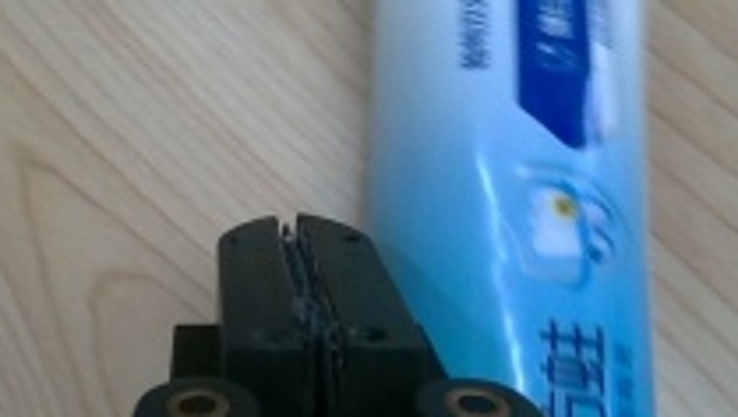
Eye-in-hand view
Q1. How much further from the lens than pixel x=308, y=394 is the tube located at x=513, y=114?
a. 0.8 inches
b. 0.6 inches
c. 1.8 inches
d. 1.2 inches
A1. c

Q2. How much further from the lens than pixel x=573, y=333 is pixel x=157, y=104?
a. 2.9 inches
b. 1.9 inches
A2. b

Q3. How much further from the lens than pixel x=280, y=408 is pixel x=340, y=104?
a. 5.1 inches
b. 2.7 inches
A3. b

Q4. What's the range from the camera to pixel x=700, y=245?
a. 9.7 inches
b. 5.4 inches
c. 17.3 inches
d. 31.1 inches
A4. b

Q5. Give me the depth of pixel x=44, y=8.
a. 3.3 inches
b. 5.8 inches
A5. b

